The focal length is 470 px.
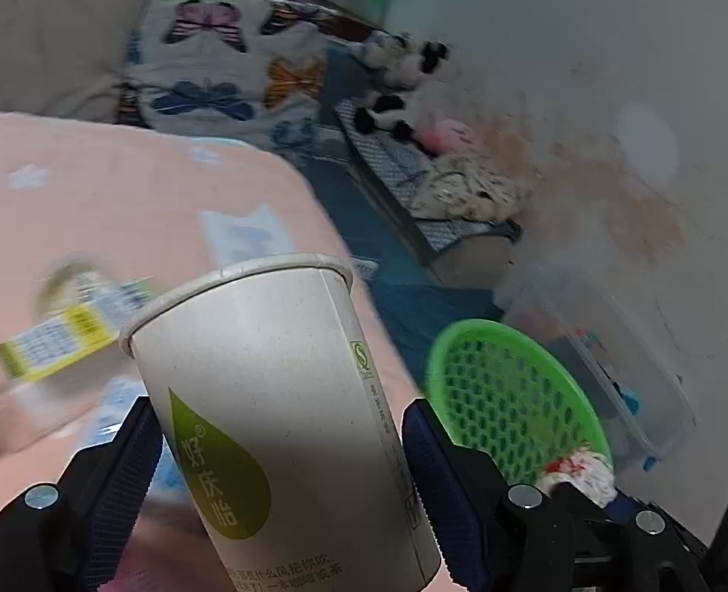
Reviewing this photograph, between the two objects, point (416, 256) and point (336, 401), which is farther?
point (416, 256)

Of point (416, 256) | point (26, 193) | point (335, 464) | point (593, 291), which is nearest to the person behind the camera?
point (335, 464)

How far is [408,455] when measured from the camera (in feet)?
0.351

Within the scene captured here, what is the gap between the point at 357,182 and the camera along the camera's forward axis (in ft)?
4.715

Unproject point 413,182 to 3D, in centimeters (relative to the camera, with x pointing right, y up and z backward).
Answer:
(13.8, 30.2, -122.7)

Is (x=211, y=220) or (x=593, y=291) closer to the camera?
(x=211, y=220)

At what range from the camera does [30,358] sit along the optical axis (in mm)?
193

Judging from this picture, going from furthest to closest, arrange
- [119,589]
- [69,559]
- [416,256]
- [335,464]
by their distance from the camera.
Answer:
[416,256] → [119,589] → [335,464] → [69,559]

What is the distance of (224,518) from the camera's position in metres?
0.087

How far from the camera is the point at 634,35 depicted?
2.867 ft

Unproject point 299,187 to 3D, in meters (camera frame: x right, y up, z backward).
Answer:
(-0.078, 0.135, -0.567)

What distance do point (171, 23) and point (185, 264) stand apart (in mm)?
895

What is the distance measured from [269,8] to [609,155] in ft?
3.108

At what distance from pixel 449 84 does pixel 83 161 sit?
3.861ft

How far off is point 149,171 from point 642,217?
101.1cm

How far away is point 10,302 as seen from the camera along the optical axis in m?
0.264

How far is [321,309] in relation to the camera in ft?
0.324

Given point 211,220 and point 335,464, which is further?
point 211,220

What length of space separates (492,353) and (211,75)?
0.952 meters

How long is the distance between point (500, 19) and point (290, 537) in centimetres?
148.4

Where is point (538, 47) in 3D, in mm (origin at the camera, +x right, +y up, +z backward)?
(520, 679, -1112)

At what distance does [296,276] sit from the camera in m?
0.097

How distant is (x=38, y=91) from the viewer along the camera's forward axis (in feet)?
2.616
